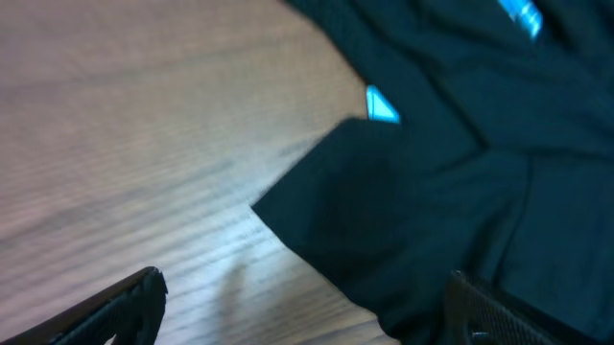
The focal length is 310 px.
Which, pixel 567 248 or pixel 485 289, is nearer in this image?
pixel 485 289

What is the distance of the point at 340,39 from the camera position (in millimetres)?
235

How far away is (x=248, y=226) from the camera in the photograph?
0.200 m

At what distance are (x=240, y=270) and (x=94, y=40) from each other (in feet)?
0.661

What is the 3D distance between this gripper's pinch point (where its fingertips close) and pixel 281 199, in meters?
0.110

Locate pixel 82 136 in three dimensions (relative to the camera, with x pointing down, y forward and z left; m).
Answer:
(-0.024, 0.210, 0.151)

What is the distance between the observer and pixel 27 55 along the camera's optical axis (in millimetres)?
224

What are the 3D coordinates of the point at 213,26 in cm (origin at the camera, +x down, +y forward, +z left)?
(-11.2, 23.9, 7.0)

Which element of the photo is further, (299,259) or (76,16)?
(76,16)

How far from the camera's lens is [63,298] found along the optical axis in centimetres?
18.4

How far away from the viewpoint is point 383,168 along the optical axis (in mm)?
205

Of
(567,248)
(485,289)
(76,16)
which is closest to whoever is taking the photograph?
(485,289)

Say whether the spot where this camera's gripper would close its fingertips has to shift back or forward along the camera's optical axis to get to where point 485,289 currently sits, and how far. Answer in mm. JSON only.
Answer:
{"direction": "back", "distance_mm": 18}

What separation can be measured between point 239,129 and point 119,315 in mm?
158

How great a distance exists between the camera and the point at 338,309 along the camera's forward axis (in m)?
0.190

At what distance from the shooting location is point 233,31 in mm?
239

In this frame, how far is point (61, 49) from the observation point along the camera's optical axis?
0.227 meters

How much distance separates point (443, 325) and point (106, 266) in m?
0.205

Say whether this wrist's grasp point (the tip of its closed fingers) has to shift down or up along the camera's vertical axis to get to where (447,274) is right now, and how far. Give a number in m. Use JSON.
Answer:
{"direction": "down", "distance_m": 0.029}

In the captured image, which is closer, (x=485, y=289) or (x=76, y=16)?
(x=485, y=289)

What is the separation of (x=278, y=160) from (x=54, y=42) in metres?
0.190

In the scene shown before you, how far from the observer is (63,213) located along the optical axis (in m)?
0.196

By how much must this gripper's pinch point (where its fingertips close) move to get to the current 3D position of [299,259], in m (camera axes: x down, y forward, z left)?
(0.021, 0.102, 0.002)

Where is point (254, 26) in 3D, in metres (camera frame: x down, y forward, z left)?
(-0.113, 0.241, 0.038)

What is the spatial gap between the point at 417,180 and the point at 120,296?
0.584ft

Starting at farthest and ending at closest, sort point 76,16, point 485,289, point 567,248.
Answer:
point 76,16 > point 567,248 > point 485,289
